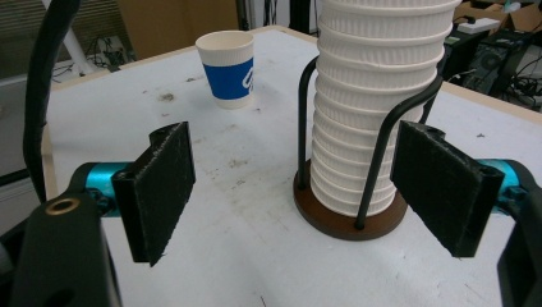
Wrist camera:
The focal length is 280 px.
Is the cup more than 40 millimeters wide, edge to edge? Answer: Yes.
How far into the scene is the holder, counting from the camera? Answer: 227 millimeters.
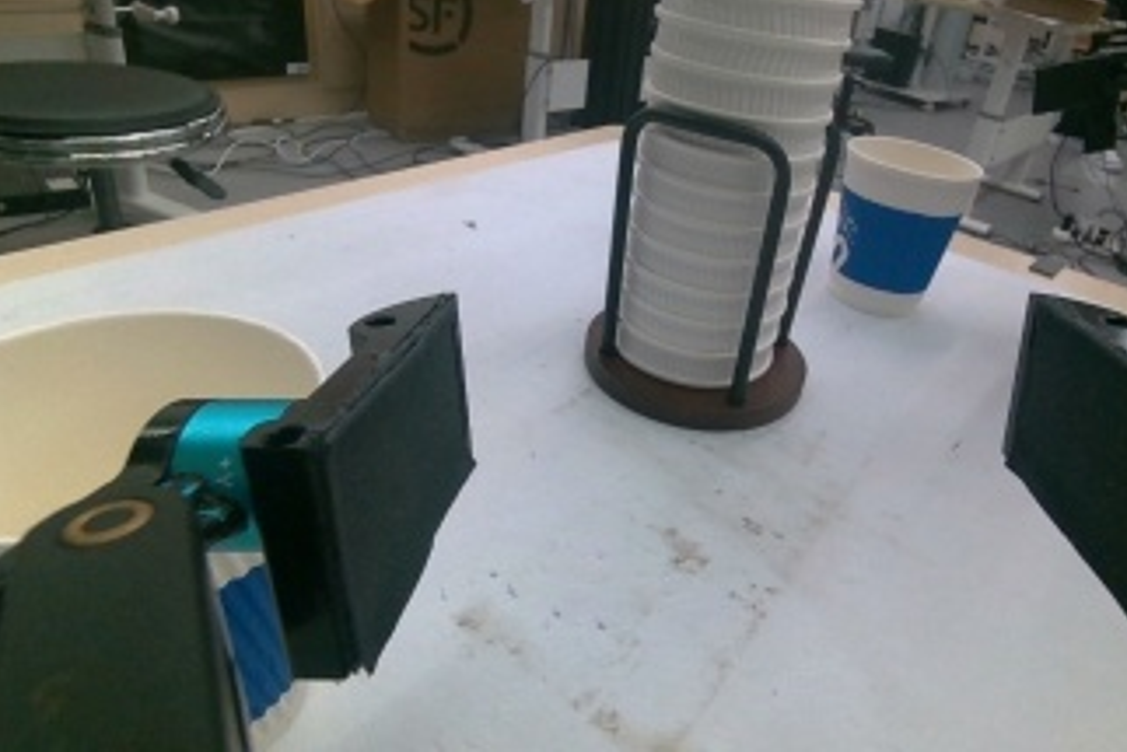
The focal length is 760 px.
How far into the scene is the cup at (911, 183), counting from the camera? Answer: 419 millimeters.
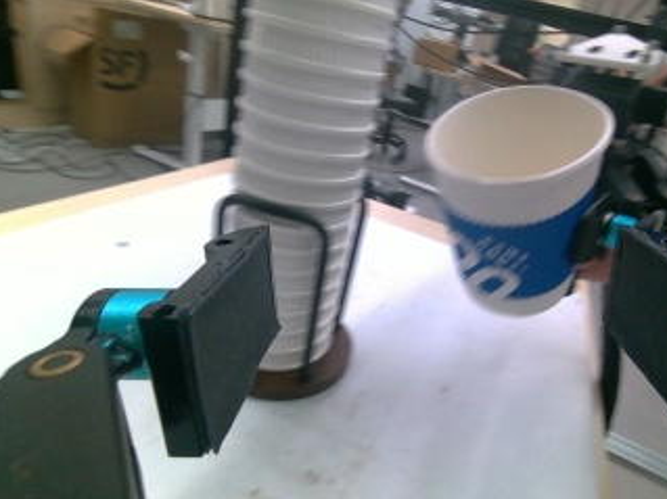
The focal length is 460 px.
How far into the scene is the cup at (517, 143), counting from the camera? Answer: 216 millimeters.
